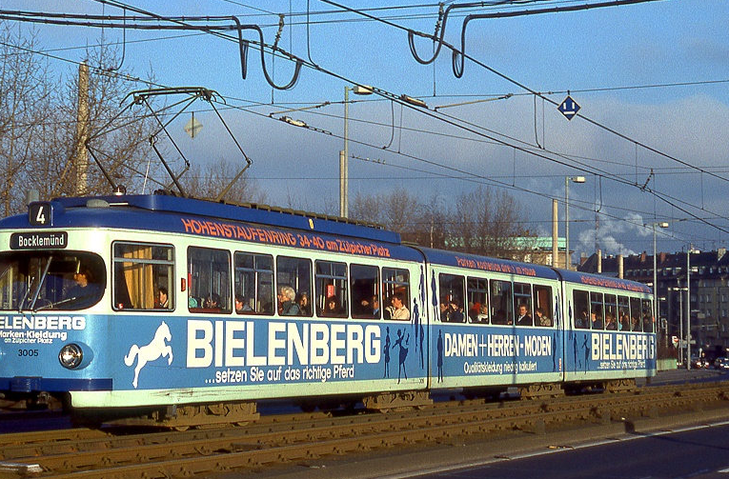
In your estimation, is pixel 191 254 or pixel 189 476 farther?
pixel 191 254

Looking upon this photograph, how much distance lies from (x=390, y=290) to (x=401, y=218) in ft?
175

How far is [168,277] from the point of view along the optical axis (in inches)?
635

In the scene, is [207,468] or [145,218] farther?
[145,218]

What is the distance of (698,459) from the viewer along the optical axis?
16.7 meters

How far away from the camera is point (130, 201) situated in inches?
647

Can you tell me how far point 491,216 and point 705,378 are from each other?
80.4 ft

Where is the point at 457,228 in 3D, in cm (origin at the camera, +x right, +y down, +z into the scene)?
(600, -74, 7566)

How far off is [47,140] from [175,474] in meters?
21.7

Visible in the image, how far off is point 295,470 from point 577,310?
18101mm

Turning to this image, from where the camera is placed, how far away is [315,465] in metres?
14.4

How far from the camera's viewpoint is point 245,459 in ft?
45.6

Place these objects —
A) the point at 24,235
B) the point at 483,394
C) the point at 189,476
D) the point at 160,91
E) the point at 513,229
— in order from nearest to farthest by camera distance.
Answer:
1. the point at 189,476
2. the point at 24,235
3. the point at 160,91
4. the point at 483,394
5. the point at 513,229

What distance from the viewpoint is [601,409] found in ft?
76.3

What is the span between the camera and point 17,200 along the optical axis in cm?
3226

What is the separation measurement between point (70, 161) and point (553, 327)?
13.6 m

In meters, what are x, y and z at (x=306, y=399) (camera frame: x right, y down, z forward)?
(-0.97, 2.67, 19.72)

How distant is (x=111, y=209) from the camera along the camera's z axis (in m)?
16.0

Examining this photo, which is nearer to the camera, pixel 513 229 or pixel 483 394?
pixel 483 394

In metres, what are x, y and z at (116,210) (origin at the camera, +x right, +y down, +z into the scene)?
(-3.36, -0.39, 15.85)

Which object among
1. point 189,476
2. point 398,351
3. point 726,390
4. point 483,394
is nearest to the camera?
point 189,476

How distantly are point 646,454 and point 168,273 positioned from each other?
7.36 metres

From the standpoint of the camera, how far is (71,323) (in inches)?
600
